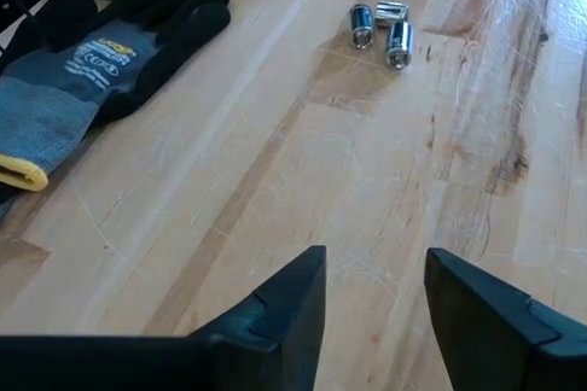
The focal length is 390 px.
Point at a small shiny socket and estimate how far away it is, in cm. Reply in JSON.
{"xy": [362, 19], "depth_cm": 25.9}
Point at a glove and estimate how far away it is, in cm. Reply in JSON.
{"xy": [80, 83], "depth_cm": 24.4}
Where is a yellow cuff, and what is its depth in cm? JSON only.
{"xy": [21, 174], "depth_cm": 21.4}
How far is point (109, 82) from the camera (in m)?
0.25
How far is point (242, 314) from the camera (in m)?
0.07
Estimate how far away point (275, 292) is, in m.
0.08
